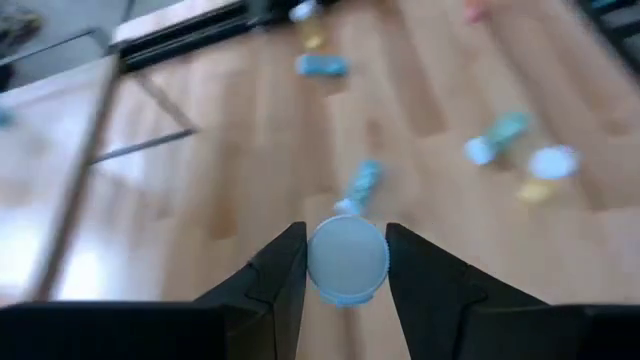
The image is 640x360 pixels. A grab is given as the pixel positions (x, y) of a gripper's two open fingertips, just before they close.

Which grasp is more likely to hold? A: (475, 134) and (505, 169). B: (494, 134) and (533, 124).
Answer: A

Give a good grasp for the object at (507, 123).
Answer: [[483, 129], [514, 154]]

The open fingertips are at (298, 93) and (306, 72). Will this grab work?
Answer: No

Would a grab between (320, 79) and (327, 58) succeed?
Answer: Yes

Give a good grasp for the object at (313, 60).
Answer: [[297, 71], [352, 66]]

